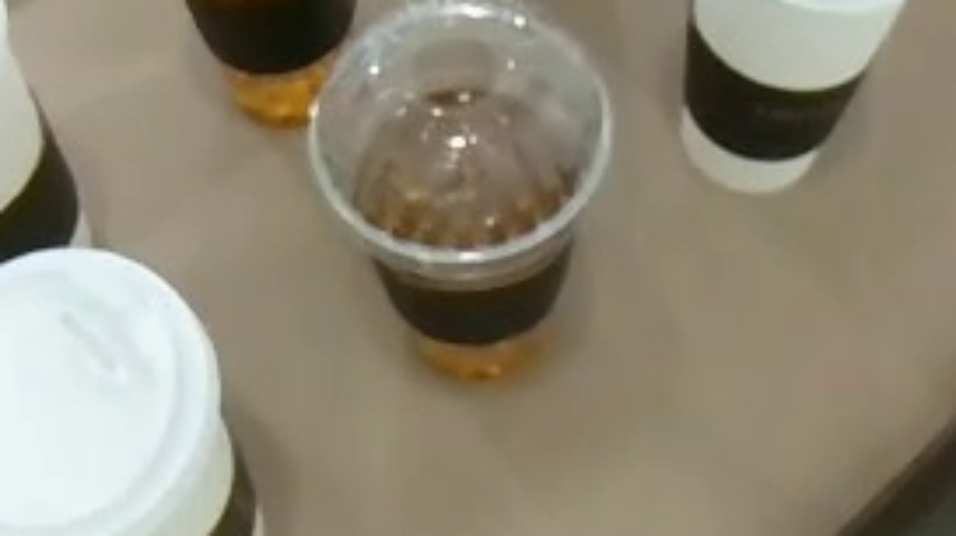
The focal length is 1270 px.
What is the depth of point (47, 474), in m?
0.309
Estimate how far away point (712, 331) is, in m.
0.509
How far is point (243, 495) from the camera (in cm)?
41.3
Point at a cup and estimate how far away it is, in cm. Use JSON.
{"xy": [456, 145], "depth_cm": 35.3}
